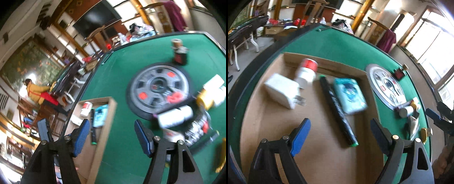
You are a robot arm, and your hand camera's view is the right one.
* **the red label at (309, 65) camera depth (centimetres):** 15.1
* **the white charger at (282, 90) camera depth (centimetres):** 9.2
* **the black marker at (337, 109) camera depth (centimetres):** 13.9
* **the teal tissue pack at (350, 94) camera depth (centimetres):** 16.3
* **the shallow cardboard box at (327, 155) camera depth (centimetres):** 10.6
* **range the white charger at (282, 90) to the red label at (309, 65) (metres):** 0.080
